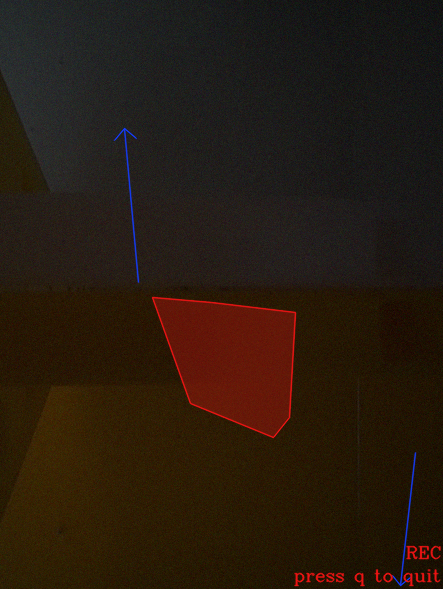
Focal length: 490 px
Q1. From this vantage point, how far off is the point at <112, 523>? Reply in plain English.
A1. Roughly 13.5 centimeters from the viewpoint.

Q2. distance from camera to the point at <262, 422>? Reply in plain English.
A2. Estimated at 13.7 centimeters.

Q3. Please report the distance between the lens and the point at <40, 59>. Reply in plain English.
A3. Maybe 12.9 centimeters.

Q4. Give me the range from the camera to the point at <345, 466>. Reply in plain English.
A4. 14.0 centimeters.

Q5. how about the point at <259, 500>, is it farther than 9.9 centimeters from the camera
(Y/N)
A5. Y

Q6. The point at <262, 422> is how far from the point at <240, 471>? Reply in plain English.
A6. approx 1.5 centimeters

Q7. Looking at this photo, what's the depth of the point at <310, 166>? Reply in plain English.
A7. I'd say 13.6 centimeters.

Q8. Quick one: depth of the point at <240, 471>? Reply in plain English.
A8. 13.7 centimeters, roughly.

